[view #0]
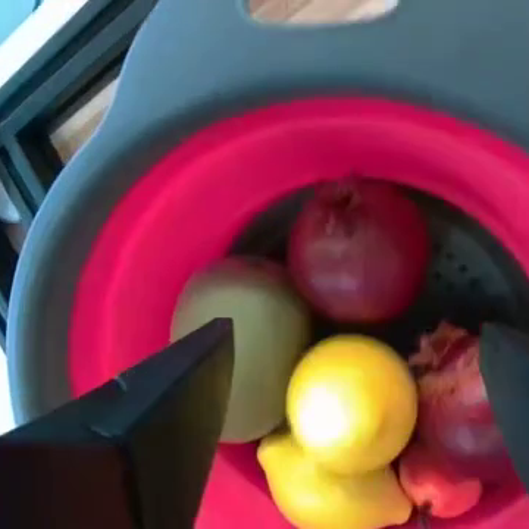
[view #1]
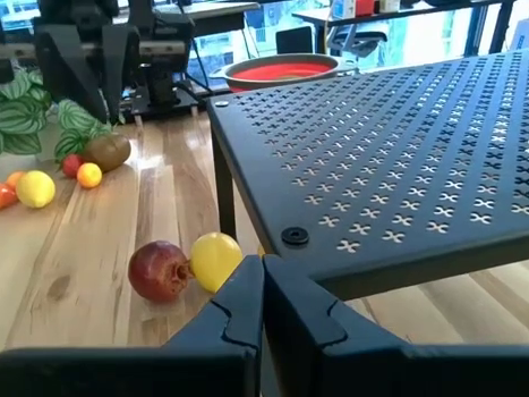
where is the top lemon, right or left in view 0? right
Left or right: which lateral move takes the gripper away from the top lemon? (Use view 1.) right
